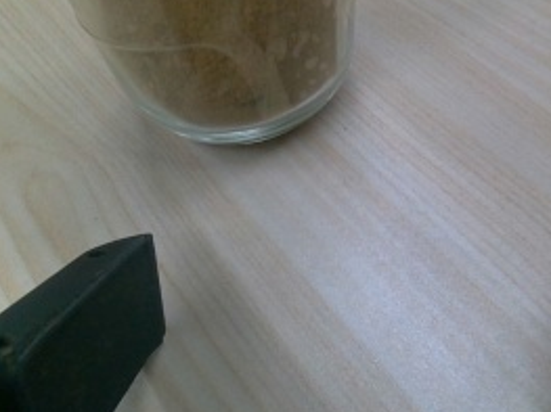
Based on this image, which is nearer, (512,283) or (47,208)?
(512,283)

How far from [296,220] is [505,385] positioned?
66 mm

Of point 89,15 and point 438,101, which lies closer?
point 89,15

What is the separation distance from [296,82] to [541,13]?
0.347 feet

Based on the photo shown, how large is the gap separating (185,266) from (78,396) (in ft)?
0.184

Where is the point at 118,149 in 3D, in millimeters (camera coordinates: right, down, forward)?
(-46, -17, 146)

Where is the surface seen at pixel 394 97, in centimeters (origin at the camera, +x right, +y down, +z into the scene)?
(3.9, -3.5, 14.4)

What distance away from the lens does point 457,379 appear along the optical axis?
99 mm

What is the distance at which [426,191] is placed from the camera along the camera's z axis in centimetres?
12.5

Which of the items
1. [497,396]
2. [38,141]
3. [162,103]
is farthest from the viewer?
[38,141]

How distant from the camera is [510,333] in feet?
0.336

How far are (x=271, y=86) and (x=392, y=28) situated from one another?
6.8 cm

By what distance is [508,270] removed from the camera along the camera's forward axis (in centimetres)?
11.0

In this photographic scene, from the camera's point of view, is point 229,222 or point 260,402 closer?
point 260,402

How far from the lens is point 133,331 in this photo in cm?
8.2

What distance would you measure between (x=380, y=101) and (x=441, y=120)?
20mm

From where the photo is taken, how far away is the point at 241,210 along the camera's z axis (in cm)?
12.9

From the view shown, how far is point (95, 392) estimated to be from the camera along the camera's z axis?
0.235 ft

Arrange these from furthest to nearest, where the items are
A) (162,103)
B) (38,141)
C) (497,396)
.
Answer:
(38,141) > (162,103) > (497,396)

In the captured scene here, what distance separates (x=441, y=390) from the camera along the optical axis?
9.8 centimetres

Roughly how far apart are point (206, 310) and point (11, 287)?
51mm

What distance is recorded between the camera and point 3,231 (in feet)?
0.443

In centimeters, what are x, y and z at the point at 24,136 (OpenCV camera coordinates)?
(-7.6, -2.1, 15.3)
